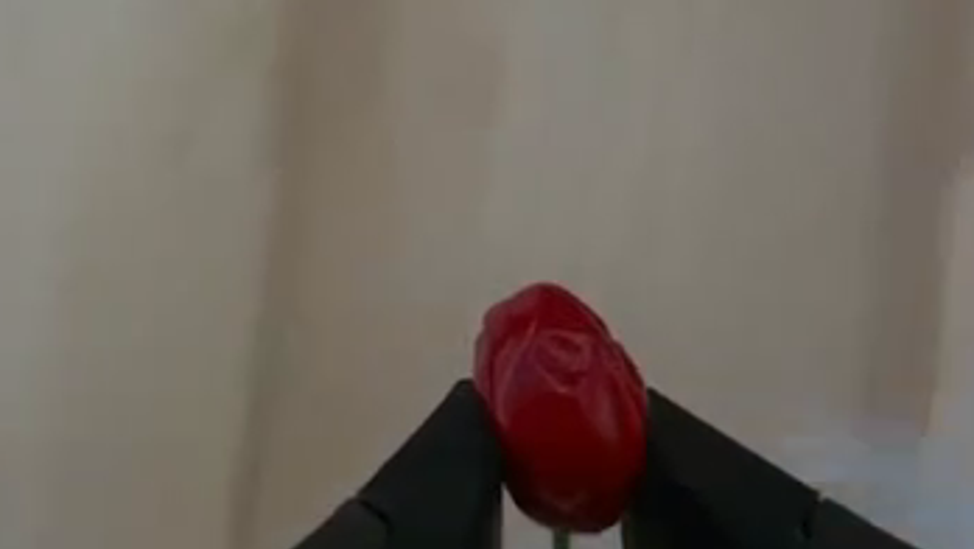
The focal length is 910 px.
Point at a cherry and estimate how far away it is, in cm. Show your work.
Position in the image: (558, 379)
Edges: (529, 286), (604, 526)
Apparent span = √((604 − 529)² + (526 − 286)²) = 251 px
Real span ≈ 2.7 cm
Depth = focal length × real span / apparent span = 910 × 2.7 / 251 = 9.8 cm
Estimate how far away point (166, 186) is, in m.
0.191
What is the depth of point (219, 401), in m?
0.187
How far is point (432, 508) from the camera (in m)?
0.073
